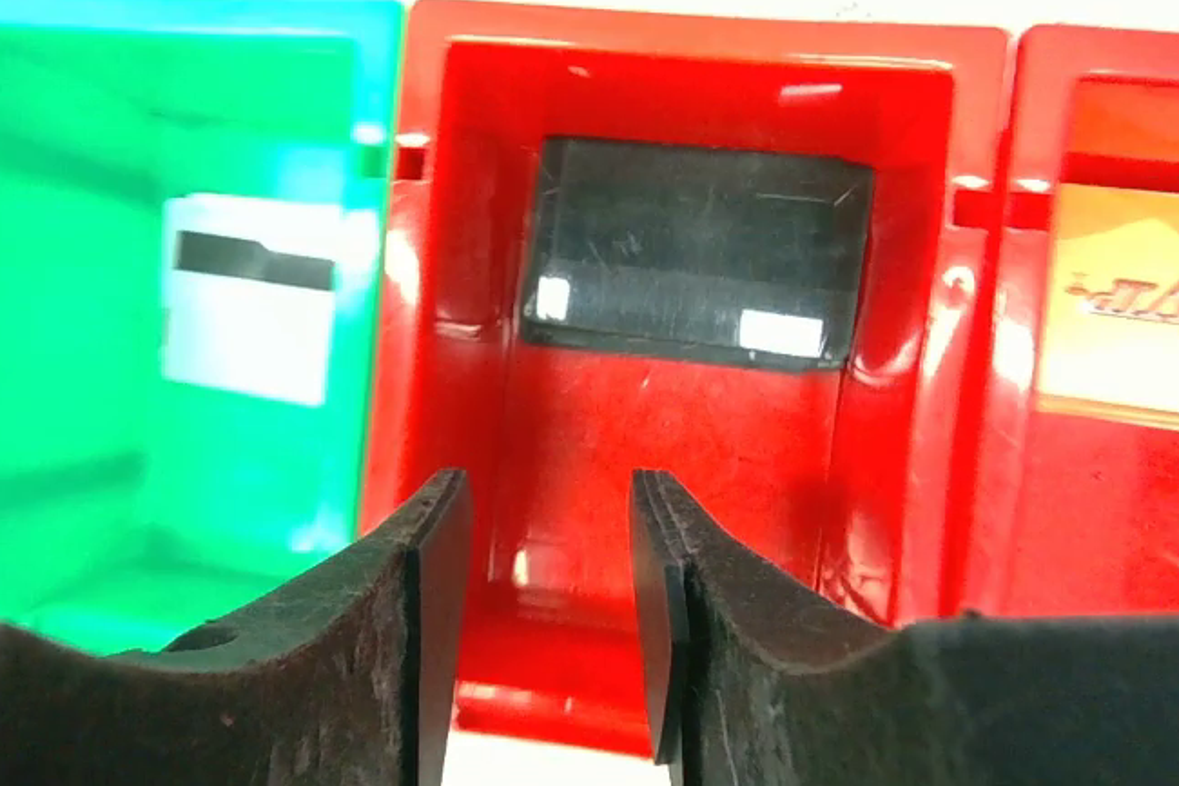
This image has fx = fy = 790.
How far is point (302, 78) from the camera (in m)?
0.190
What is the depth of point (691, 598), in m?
0.090
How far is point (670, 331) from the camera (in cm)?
22.4
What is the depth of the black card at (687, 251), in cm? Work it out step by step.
Actual size ≈ 9.3 cm
Edges: (529, 236), (859, 269)
Size in the image = sqrt((859 - 529)^2 + (269 - 236)^2) = 332 px
Depth = focal length * actual size / size in the image = 790 * 9.3 / 332 = 22.1 cm
